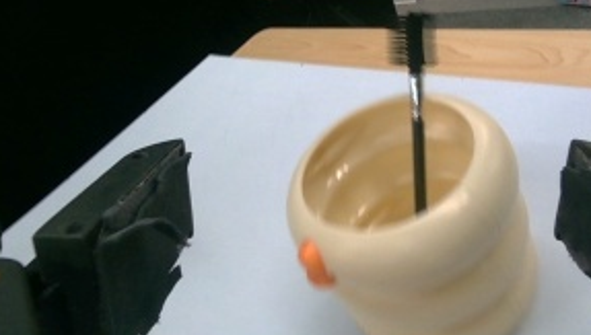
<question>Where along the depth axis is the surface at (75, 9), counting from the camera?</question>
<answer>1150mm</answer>
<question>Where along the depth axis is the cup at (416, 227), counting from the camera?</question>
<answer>159mm</answer>
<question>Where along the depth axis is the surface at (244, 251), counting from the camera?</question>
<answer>336mm</answer>
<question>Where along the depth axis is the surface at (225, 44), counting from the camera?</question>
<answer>1478mm</answer>
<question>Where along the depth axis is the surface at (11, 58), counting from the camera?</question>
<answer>1086mm</answer>
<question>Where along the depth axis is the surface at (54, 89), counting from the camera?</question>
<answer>1164mm</answer>
